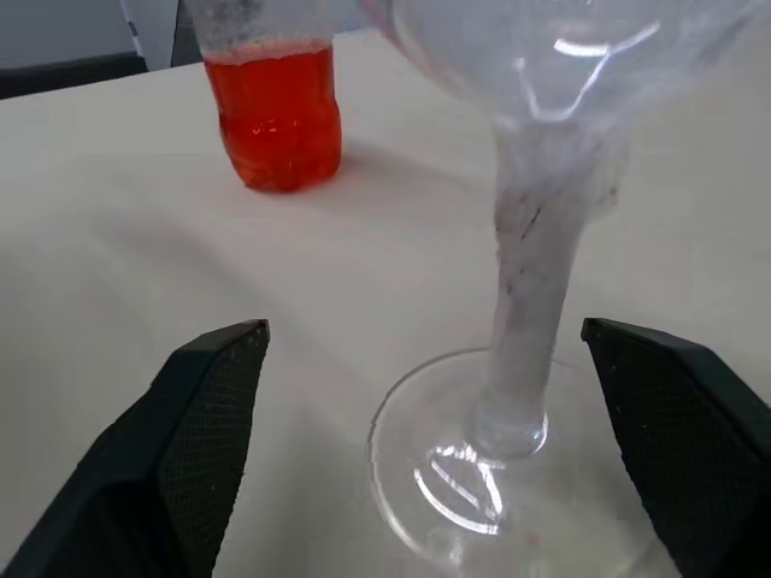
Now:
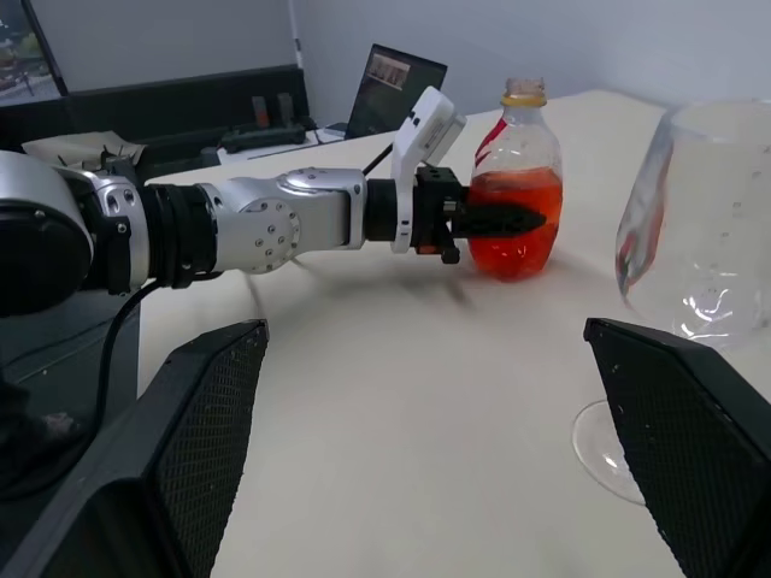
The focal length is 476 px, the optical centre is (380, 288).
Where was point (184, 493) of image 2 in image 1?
on the gripper
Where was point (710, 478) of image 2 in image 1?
on the gripper
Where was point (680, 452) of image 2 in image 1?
on the gripper
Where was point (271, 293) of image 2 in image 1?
out of view
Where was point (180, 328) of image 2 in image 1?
out of view
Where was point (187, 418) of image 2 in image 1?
on the gripper
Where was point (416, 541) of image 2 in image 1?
out of view
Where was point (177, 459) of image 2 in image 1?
on the gripper
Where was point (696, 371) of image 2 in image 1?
on the gripper
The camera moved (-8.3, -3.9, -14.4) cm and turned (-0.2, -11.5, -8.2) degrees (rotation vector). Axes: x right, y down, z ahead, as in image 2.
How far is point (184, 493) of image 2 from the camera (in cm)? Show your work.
In image 1: it moves with the camera, so can't triangulate
Depth by eye ≈ 6.3 cm
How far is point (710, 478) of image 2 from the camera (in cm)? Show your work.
In image 1: it moves with the camera, so can't triangulate
Depth by eye ≈ 6.6 cm
